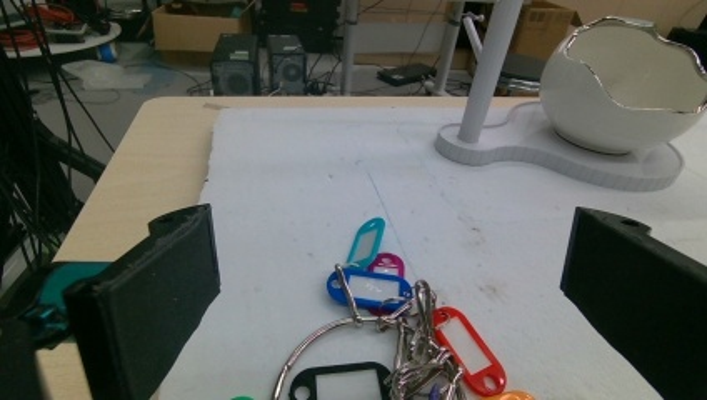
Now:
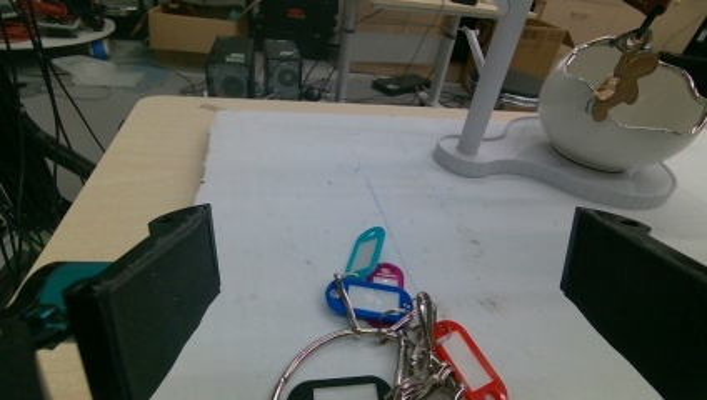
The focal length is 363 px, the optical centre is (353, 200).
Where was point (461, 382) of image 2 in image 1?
[459, 366]
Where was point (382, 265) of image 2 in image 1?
[383, 255]
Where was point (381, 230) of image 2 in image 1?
[381, 221]
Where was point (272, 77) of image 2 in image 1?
[277, 73]
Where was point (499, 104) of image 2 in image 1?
[505, 90]
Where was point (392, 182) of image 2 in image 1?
[393, 173]
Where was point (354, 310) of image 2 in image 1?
[354, 299]
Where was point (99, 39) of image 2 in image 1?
[106, 42]
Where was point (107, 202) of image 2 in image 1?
[116, 203]
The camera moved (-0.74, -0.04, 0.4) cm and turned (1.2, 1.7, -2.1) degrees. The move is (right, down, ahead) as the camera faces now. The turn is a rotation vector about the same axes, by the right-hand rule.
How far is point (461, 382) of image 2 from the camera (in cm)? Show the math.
In image 1: (459, 366)
Lens distortion: small
With the camera's turn undone = (459, 366) rotated by (-1.2, -1.7, 2.1) degrees = (442, 378)
Parallax in x = 442 - 461 = -19 px
Pixels from centre = 442 - 353 = 89 px
Depth = (focal length * move right - pixels from centre * move ahead) / parallax = (363 * (-0.74) - 89 * 0.4) / (-19) = (-268.62 - 35.6) / (-19) = -304.22 / (-19) = 16.0 cm
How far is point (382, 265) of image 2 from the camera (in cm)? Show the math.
In image 1: (383, 255)
Lens distortion: small
With the camera's turn undone = (383, 255) rotated by (-1.2, -1.7, 2.1) degrees = (370, 264)
Parallax in x = 370 - 382 = -12 px
Pixels from centre = 370 - 353 = 17 px
Depth = (focal length * move right - pixels from centre * move ahead) / parallax = (363 * (-0.74) - 17 * 0.4) / (-12) = (-268.62 - 6.8) / (-12) = -275.42 / (-12) = 23.0 cm
